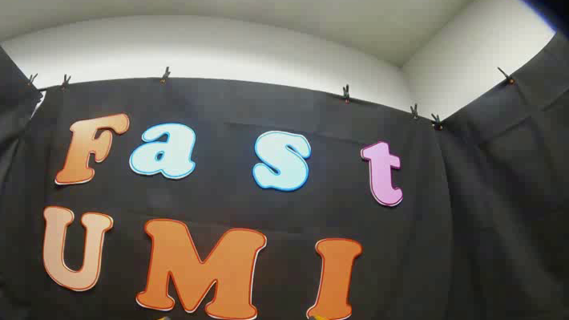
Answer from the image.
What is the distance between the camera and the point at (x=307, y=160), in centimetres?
88.5
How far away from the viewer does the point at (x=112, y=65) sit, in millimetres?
1301
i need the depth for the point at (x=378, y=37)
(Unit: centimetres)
193.0
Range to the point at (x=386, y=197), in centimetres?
86.4
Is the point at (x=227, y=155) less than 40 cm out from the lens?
No.
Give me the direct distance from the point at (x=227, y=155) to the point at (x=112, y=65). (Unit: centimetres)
120.1
